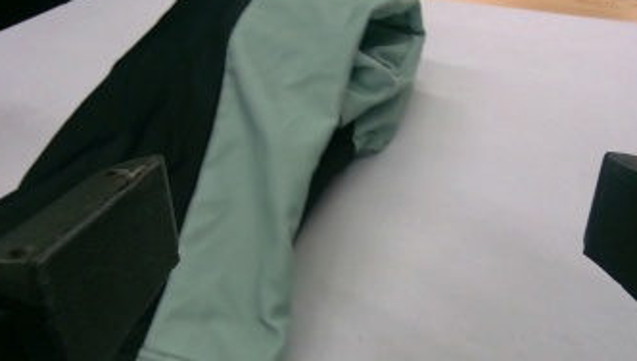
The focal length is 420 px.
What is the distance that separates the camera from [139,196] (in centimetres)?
8.1

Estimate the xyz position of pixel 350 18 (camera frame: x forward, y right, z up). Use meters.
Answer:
(0.191, 0.015, 0.075)

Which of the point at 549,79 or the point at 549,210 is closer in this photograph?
the point at 549,210

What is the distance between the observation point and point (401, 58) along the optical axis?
226 mm

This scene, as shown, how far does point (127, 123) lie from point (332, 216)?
0.364 ft

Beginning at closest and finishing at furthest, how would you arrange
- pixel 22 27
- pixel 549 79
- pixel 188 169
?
pixel 188 169 → pixel 549 79 → pixel 22 27

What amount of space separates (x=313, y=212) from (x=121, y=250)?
5.57 inches

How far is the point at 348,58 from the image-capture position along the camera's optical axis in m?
0.183

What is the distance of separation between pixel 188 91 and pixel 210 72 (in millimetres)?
13

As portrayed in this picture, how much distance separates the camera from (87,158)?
221mm

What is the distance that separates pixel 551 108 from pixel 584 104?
1.9 centimetres

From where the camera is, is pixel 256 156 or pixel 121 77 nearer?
pixel 256 156

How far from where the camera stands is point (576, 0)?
14.67 inches

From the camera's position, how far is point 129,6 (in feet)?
1.575

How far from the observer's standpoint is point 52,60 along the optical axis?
40.0 centimetres

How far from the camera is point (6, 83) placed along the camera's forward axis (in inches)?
14.97

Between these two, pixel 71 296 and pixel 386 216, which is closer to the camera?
pixel 71 296

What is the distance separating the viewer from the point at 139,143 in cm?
20.5

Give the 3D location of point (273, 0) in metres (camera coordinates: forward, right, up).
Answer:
(0.201, -0.021, 0.086)

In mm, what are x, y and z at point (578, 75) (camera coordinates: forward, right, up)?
(258, 170, 68)

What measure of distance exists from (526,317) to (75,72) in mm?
391

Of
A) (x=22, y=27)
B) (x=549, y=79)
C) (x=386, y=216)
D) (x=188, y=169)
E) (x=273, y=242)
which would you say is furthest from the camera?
(x=22, y=27)

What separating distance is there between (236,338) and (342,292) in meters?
0.048
